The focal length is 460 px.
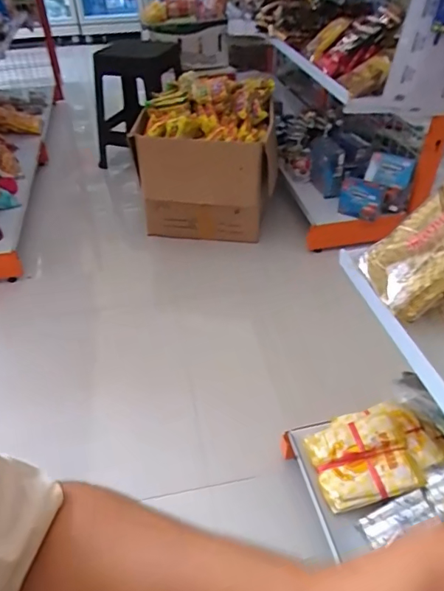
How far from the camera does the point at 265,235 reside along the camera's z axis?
157.7cm

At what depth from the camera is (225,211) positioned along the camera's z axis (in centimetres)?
151.8

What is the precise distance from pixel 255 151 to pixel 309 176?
37.0cm

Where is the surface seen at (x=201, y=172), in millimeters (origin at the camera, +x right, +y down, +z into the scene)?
(-64, -385, 1433)

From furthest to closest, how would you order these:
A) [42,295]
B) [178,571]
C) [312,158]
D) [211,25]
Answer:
[211,25], [312,158], [42,295], [178,571]

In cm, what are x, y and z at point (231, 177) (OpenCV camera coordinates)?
(3.1, -36.5, 141.8)

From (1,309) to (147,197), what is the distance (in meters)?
0.607

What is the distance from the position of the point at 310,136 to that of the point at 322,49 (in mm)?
321

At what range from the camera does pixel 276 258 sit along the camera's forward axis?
1.566m

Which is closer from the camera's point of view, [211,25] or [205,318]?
[205,318]

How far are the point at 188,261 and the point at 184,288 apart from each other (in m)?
0.158

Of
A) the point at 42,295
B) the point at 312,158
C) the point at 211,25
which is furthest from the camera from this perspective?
the point at 211,25

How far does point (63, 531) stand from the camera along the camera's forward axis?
277 millimetres

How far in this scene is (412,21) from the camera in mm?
1173

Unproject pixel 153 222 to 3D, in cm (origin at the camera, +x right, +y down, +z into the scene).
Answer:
(-24.5, -26.1, 164.1)

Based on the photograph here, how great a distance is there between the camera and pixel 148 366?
155.4 cm

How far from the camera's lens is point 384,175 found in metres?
1.520

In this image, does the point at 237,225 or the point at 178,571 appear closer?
the point at 178,571

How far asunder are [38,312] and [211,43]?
1.619 meters

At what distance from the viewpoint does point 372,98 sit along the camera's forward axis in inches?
49.87

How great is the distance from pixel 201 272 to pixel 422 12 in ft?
3.210

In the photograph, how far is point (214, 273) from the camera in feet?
5.359

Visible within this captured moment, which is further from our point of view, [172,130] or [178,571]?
[172,130]
